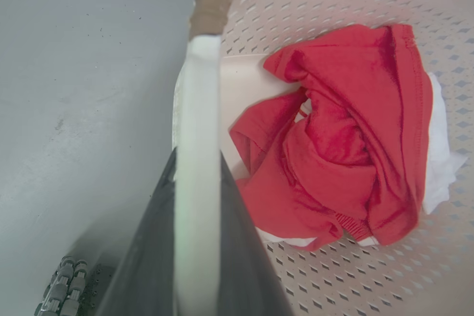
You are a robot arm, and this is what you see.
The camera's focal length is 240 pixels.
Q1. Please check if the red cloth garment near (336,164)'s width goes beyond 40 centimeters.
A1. Nope.

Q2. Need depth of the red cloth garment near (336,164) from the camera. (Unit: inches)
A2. Approximately 8 inches.

